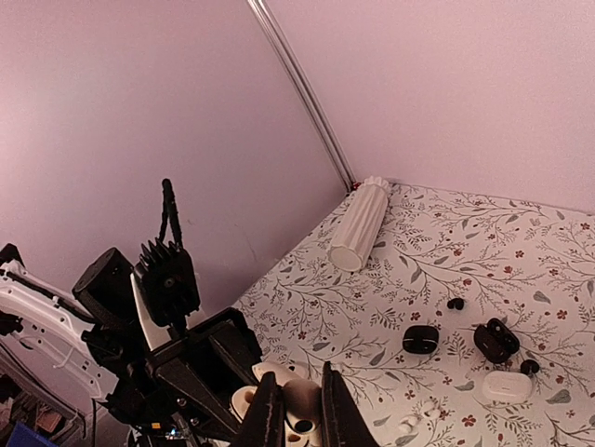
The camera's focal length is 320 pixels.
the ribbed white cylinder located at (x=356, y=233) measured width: 81 millimeters
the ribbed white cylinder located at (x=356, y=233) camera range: 607 millimeters
